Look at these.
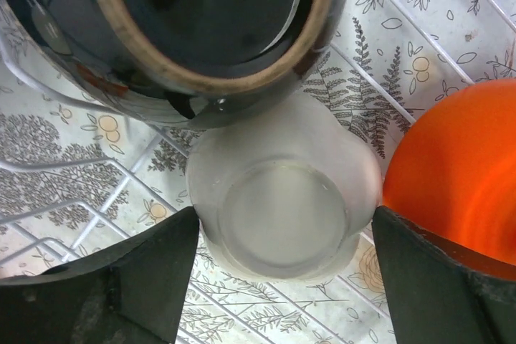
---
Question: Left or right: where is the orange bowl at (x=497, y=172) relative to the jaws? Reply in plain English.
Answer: The lateral correction needed for the orange bowl at (x=497, y=172) is to the right.

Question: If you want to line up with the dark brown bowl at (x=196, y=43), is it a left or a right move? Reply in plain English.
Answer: Relative to the end effector, the dark brown bowl at (x=196, y=43) falls on the left.

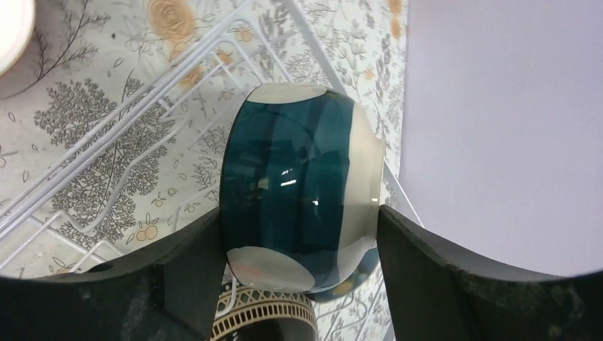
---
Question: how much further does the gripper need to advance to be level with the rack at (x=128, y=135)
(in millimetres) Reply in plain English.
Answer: The gripper's remaining advance to be level with the rack at (x=128, y=135) is 93 millimetres.

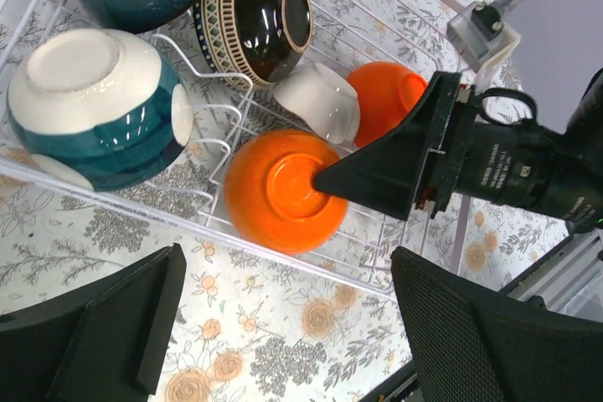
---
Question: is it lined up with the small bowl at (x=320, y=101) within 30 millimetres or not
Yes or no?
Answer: No.

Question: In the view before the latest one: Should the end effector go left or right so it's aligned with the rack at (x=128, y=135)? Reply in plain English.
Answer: With the gripper as reference, the rack at (x=128, y=135) sits to the left.

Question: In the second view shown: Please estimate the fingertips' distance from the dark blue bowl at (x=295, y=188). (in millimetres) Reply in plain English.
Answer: The distance separating the dark blue bowl at (x=295, y=188) from the fingertips is 33 millimetres.

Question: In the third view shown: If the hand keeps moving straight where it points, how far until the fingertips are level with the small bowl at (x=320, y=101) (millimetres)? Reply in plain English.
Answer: The approach-axis offset between the TCP and the small bowl at (x=320, y=101) is 200 millimetres.

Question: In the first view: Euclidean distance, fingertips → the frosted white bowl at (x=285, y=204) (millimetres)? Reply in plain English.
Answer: Measured at the fingertips, my distance to the frosted white bowl at (x=285, y=204) is 30 millimetres.

